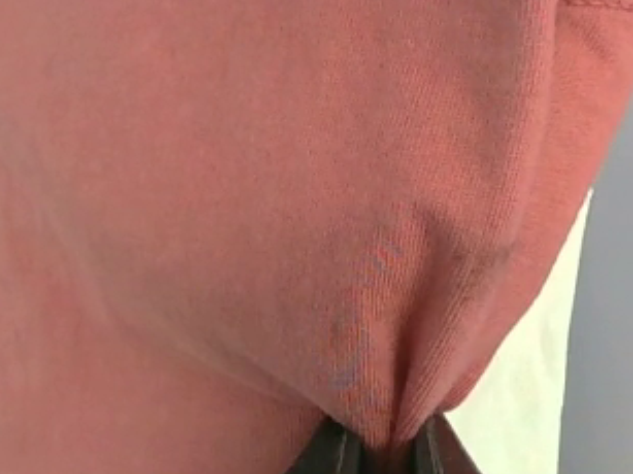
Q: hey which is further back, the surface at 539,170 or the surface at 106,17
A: surface at 106,17
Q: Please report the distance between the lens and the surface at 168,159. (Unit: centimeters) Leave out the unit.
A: 14.7
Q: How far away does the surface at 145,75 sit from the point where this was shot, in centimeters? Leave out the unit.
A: 15.1
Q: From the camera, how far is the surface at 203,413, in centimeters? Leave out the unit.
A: 14.7
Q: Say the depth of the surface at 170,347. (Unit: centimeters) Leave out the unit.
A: 15.1
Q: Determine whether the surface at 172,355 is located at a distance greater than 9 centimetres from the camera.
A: yes
